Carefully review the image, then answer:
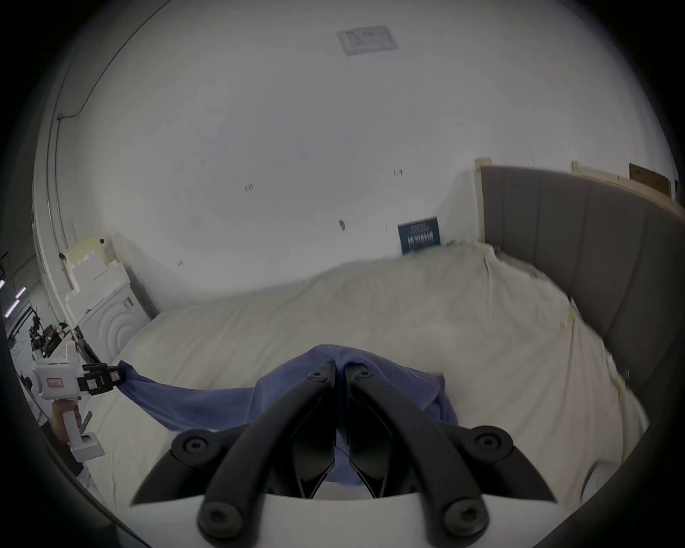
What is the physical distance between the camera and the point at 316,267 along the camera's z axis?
0.92 meters

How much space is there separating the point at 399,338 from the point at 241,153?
91.1 cm

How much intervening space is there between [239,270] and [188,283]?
0.44 meters

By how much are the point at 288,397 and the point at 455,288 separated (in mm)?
536

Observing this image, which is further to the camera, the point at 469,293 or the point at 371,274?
the point at 371,274

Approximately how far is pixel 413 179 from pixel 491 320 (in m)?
0.61

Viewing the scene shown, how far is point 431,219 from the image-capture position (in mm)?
789

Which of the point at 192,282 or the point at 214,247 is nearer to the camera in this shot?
the point at 214,247

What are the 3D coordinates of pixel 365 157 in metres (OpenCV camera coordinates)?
(0.089, -0.455, 0.699)

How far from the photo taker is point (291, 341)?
0.51 metres

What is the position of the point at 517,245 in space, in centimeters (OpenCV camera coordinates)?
(54.2, -8.9, 47.4)

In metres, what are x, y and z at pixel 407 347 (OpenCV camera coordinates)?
(0.133, 0.151, 0.390)

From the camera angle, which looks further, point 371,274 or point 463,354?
point 371,274

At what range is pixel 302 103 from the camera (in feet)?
1.98

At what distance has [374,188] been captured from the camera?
755 mm

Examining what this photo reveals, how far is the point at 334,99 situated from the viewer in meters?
0.59

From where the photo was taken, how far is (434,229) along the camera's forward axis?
80.5 cm

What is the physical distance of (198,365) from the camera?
49.7cm

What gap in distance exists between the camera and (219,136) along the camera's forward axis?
658 mm

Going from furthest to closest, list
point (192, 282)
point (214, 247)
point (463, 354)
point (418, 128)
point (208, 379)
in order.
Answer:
1. point (192, 282)
2. point (214, 247)
3. point (418, 128)
4. point (208, 379)
5. point (463, 354)

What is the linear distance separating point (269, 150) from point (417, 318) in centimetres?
81.5

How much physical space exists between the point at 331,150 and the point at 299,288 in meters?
0.56

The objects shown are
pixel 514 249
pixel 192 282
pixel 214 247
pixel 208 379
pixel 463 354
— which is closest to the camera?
pixel 463 354
